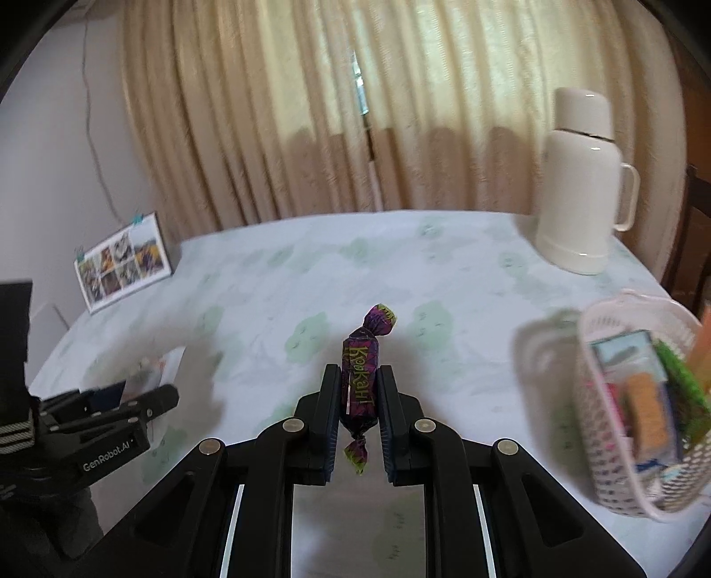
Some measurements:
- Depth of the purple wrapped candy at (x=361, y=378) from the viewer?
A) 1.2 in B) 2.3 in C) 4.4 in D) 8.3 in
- C
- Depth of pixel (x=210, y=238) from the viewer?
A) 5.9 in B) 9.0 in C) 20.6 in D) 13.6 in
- C
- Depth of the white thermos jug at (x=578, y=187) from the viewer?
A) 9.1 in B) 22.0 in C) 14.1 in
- A
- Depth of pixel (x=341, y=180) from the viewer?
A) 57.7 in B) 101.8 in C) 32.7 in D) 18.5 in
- C
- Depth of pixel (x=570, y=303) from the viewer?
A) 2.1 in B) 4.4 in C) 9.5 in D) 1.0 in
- C
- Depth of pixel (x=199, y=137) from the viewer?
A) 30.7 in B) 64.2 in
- A
